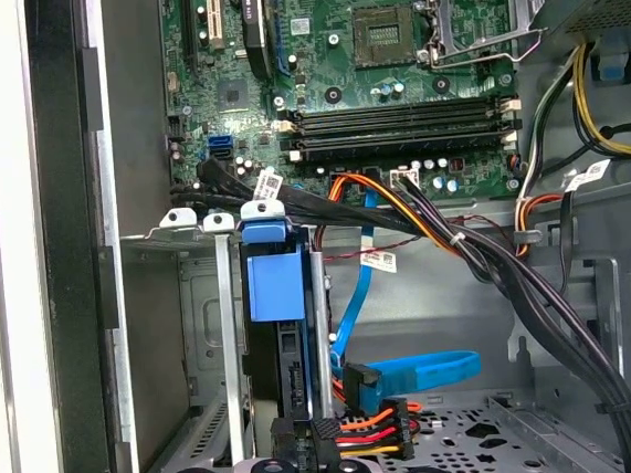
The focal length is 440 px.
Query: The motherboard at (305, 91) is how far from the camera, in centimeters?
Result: Roughly 31.1 cm.
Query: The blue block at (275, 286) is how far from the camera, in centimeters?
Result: Roughly 17.4 cm.
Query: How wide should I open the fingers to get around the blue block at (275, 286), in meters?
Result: Roughly 0.022 m.
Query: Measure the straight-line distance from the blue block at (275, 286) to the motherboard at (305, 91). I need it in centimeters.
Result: Roughly 19.3 cm.
